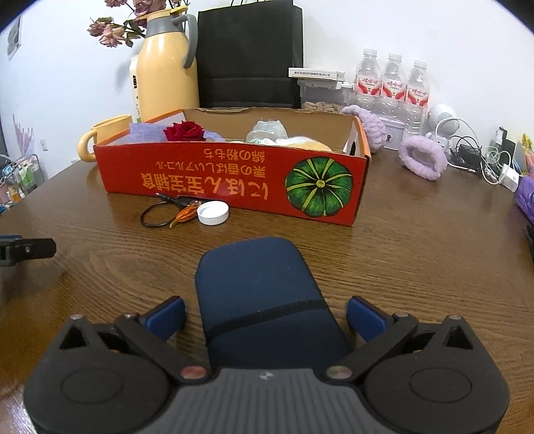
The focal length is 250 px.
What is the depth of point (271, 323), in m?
0.113
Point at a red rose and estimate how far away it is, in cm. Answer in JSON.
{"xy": [184, 130], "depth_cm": 29.0}
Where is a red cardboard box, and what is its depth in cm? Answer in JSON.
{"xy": [233, 181], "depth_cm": 23.2}
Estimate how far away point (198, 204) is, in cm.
24.4
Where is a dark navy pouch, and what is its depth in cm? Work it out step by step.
Pixel: (263, 300)
Endpoints: (201, 318), (323, 296)
Span in pixels = √((323 − 201)² + (318 − 296)²) = 124 px
Actual span ≈ 6.4 cm
Distance from the camera = focal length × actual span ÷ span in pixels = 250 × 6.4 ÷ 124 = 12.9 cm
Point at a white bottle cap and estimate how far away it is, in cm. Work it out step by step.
Pixel: (212, 212)
Endpoints: (197, 213), (229, 213)
Span in pixels = 229 − 197 = 32 px
Actual span ≈ 3.1 cm
Distance from the camera = focal length × actual span ÷ span in pixels = 250 × 3.1 ÷ 32 = 24.2 cm
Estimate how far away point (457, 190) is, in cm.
32.3
